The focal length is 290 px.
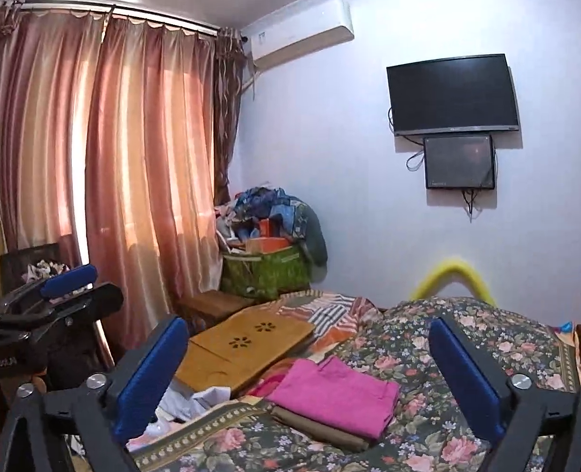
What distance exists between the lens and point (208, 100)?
2.05 m

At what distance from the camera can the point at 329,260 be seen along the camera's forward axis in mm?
1991

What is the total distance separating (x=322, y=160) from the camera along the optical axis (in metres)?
1.92

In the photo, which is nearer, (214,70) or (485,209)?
(485,209)

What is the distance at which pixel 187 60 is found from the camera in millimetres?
1901

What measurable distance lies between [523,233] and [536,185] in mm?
274

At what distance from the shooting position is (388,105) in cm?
156.4

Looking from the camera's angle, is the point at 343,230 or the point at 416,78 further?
the point at 343,230

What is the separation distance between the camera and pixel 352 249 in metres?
1.88

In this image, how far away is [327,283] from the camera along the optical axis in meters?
2.03

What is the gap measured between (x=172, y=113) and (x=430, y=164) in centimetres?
171.3

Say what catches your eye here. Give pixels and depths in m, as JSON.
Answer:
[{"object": "olive-brown pants", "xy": [315, 428], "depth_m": 0.443}, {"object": "wooden lap board", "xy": [244, 346], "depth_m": 0.904}, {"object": "curtains", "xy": [91, 170], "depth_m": 1.393}]

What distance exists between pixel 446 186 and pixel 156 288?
5.717 feet

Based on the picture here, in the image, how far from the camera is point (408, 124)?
144.9cm

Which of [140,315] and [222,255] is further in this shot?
[222,255]

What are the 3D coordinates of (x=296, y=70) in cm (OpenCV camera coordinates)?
(2.9, -123.5, 192.7)

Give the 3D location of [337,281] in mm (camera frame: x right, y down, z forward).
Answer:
(322, 315, 1981)

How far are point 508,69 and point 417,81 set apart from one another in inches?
21.35
